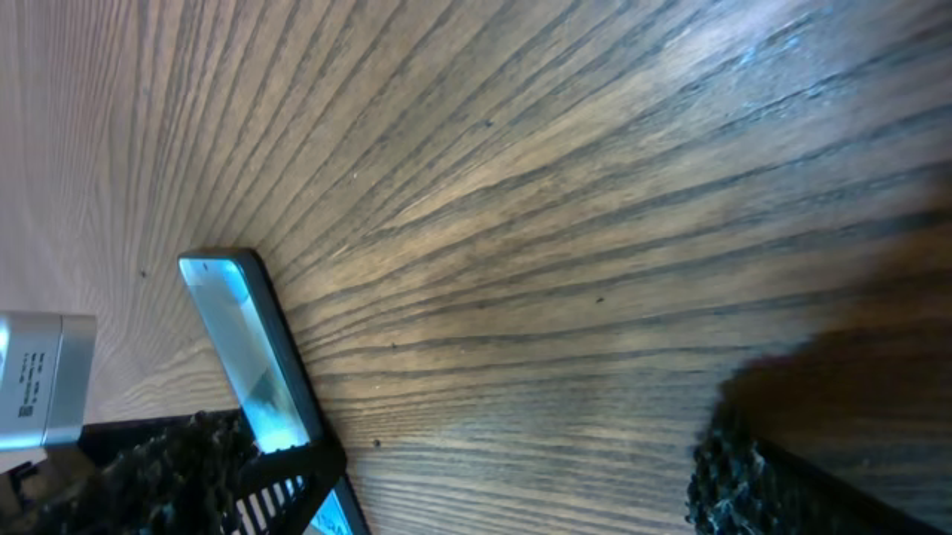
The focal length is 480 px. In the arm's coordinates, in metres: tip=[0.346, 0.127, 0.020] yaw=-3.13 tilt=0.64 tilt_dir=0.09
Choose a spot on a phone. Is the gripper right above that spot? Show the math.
Phone: at (223, 272)
Going straight down, the gripper lands at: (548, 362)
Error right in the picture ≈ -0.149 m
Error up in the picture ≈ -0.021 m (measured parallel to the ground, though from here the point appears above the landing spot)
Picture right, in the arm's axes = (cos(yaw), sin(yaw)) = (cos(-3.13), sin(-3.13)) = (-1.000, -0.012)
Picture up, in the arm's axes = (-sin(yaw), cos(yaw)) = (0.012, -1.000)
Move = error right × picture right + error up × picture up = -0.149 × (-1.000, -0.012) + (-0.021) × (0.012, -1.000) = (0.149, 0.023) m
New position = tip + move = (0.346, 0.127) + (0.149, 0.023) = (0.495, 0.150) m
Length of the move = √(0.149² + 0.023²) = 0.151 m
Lined up (within 0.02 m)? 0.151 ≥ 0.02, so no
